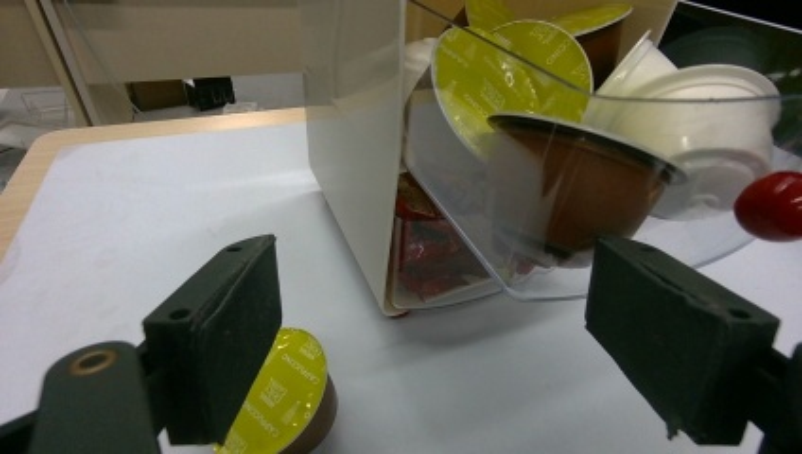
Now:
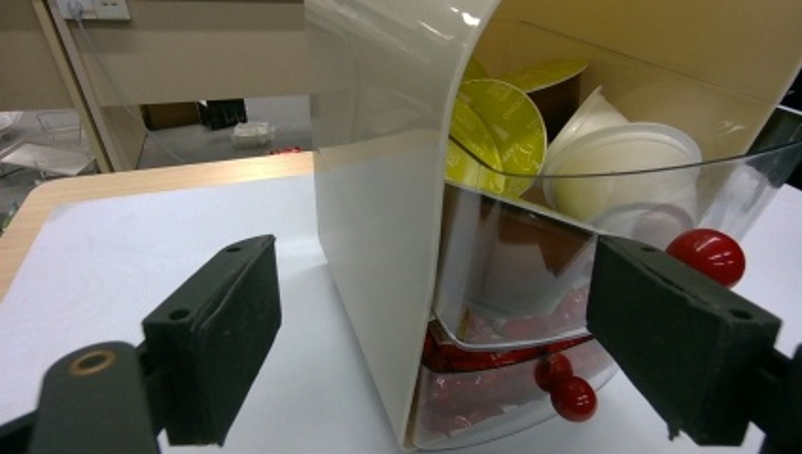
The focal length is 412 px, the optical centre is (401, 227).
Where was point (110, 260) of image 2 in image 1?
[118, 188]
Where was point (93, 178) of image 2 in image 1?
[97, 129]
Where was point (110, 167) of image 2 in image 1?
hidden
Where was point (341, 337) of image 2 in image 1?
[331, 245]
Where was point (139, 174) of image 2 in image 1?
[139, 126]
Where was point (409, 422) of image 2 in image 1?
[387, 287]
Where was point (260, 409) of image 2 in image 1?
hidden
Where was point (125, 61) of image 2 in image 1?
[111, 37]
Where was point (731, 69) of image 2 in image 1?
out of view
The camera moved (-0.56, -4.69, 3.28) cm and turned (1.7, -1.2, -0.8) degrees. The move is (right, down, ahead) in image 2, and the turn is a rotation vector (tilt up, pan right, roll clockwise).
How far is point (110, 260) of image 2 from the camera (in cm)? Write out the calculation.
Same point in image 1: (118, 188)
Lens distortion: small
Without the rotation = (118, 188) rotated by (-1.7, 1.2, 0.8) degrees = (132, 197)
Parallax in y = 197 - 260 = -63 px
Pixels from centre = 197 - 227 = -30 px
Depth = (focal length × move down - pixels from centre × move ahead) / parallax = (412 × (-4.69) - (-30) × 3.28) / (-63) = (-1932.28 - (-98.4)) / (-63) = -1833.88 / (-63) = 29.1 cm
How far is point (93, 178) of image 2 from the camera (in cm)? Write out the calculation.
Same point in image 1: (97, 129)
Lens distortion: small
Without the rotation = (97, 129) rotated by (-1.7, 1.2, 0.8) degrees = (113, 139)
Parallax in y = 139 - 178 = -39 px
Pixels from centre = 139 - 227 = -88 px
Depth = (focal length × move down - pixels from centre × move ahead) / parallax = (412 × (-4.69) - (-88) × 3.28) / (-39) = (-1932.28 - (-288.64)) / (-39) = -1643.64 / (-39) = 42.1 cm
